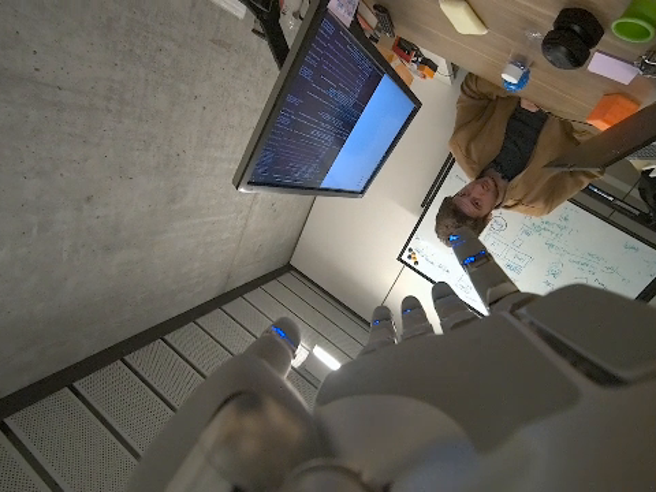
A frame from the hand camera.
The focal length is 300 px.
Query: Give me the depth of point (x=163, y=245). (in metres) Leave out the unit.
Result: 1.47
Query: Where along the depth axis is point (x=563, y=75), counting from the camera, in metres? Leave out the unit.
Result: 0.68
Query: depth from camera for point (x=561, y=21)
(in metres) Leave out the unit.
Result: 0.47
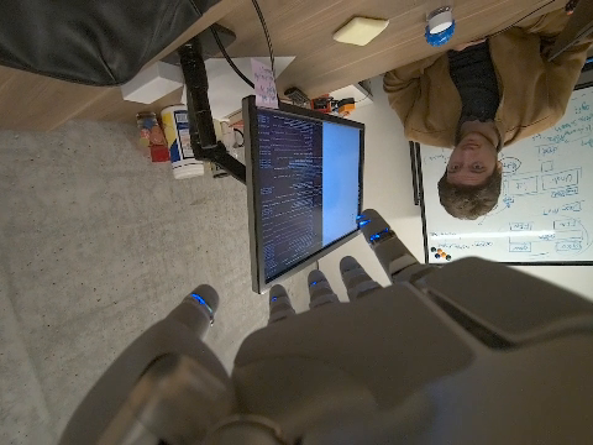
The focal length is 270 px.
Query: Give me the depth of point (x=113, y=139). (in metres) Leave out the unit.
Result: 0.91
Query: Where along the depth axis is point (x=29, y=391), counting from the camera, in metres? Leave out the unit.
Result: 0.63
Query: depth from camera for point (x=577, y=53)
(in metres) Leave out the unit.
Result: 1.07
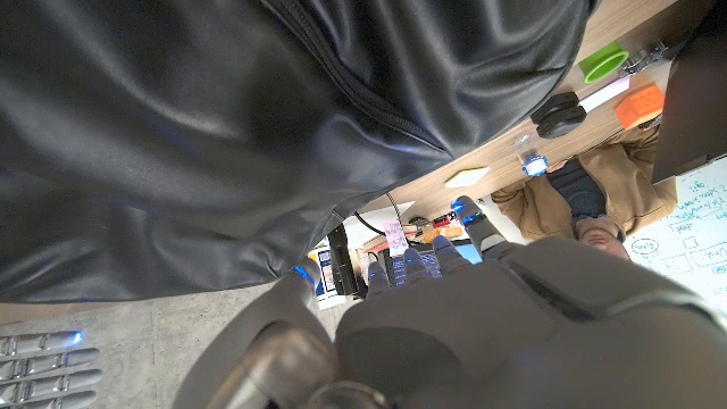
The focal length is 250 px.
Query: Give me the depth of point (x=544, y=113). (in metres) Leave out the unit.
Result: 0.47
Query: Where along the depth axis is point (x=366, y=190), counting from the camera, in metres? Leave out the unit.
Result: 0.25
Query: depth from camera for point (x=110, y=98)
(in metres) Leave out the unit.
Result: 0.10
